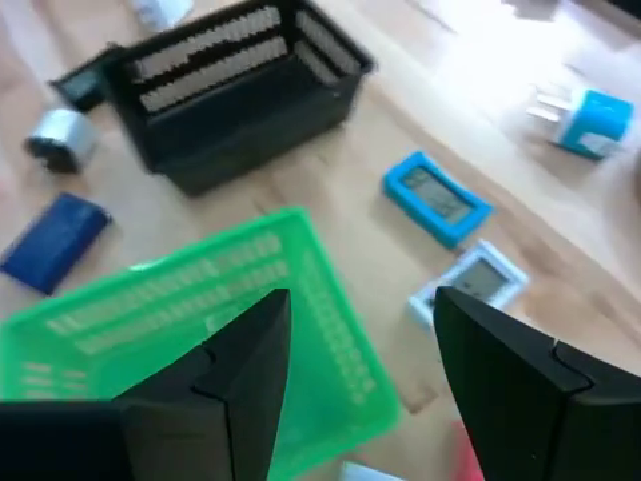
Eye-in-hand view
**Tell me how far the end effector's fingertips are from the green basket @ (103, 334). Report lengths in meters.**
About 0.18 m.

